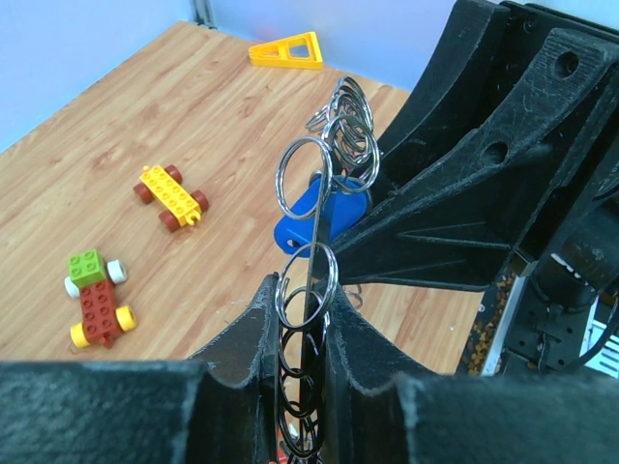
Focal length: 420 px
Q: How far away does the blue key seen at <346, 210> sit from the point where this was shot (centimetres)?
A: 14.7 cm
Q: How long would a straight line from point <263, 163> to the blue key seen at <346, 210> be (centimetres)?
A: 47.2 cm
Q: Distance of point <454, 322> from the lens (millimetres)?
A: 462 mm
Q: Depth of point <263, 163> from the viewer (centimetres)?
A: 60.3 cm
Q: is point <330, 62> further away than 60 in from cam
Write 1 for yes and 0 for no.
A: 0
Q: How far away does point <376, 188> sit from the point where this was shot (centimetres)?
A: 16.8 cm
